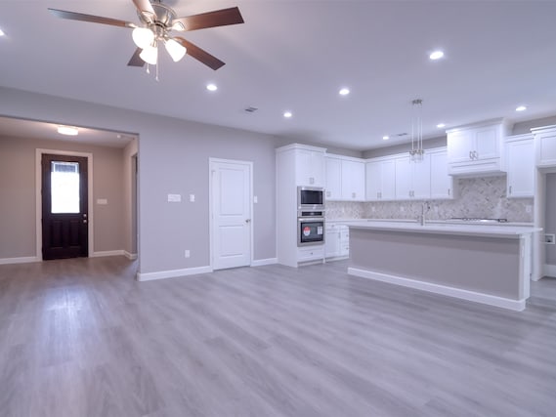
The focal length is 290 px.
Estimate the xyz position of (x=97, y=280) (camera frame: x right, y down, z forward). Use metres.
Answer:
(-3.06, 1.22, 5.00)

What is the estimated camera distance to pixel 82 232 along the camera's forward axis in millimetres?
7349

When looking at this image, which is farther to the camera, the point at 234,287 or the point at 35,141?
the point at 35,141

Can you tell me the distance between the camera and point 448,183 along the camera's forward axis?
6.18 meters

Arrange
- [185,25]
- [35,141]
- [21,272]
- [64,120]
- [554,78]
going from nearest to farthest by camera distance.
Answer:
[185,25] < [554,78] < [64,120] < [21,272] < [35,141]

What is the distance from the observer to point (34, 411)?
69.8 inches

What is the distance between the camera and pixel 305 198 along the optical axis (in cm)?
624

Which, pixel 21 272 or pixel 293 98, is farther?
pixel 21 272

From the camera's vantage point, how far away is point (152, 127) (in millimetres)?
5066

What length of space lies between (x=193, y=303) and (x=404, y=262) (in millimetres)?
3131

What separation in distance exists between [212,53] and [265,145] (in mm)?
3369

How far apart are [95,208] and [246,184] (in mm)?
4266

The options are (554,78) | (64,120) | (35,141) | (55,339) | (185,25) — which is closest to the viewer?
(185,25)

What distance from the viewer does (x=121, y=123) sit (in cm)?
477

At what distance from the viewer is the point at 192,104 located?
461 centimetres

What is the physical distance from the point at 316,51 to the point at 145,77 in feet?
6.98

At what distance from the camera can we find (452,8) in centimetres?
237

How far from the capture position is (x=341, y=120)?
5454mm

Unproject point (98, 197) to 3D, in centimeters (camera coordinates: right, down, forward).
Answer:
(-461, -28, 758)

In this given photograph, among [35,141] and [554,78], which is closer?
[554,78]

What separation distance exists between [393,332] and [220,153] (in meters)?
4.37

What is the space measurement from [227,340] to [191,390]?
2.43 feet

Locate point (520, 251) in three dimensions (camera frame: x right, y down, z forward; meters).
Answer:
(2.82, 0.50, 3.38)
